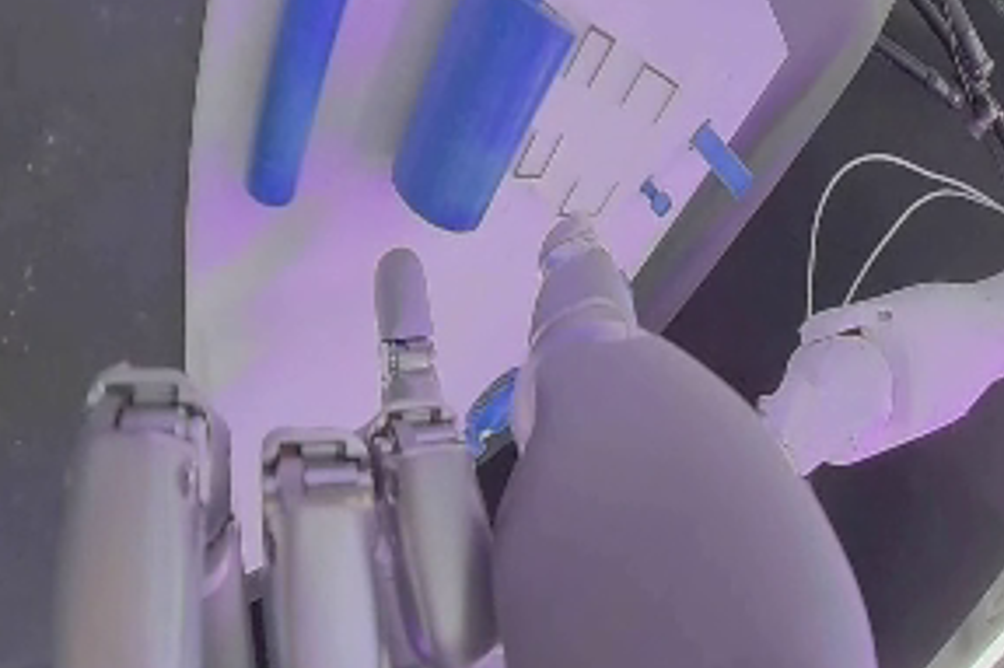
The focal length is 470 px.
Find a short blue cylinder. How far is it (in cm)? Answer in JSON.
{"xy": [502, 47], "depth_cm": 11.3}
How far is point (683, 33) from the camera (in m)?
0.20
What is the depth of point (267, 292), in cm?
14.7
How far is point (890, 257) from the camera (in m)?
0.63
